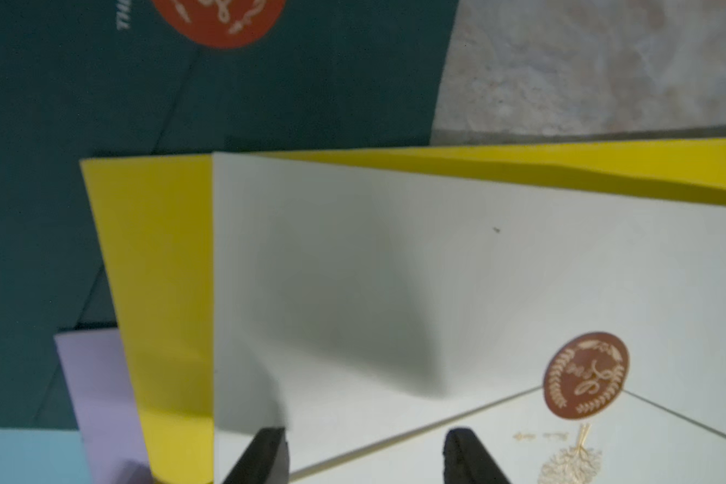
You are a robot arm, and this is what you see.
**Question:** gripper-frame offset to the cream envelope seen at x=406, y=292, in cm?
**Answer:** The fingertips will meet the cream envelope seen at x=406, y=292 after a gripper-frame move of 1.2 centimetres to the right, 2.6 centimetres up and 2.7 centimetres forward.

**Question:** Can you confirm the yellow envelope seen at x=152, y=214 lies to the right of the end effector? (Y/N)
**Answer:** N

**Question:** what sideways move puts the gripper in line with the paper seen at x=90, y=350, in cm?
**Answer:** Around 7.4 centimetres to the left.

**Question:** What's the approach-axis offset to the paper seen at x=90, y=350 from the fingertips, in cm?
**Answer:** Still 1.3 centimetres.

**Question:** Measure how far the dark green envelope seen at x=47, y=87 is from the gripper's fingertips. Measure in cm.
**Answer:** About 10.7 centimetres straight-line.

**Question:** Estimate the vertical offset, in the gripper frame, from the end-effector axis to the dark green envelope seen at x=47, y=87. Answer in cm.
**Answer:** The gripper's vertical error to the dark green envelope seen at x=47, y=87, expressed in its own frame, is 7.9 centimetres up.

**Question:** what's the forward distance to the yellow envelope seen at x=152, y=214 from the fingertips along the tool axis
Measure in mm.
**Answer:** 23 millimetres in the pointing direction.

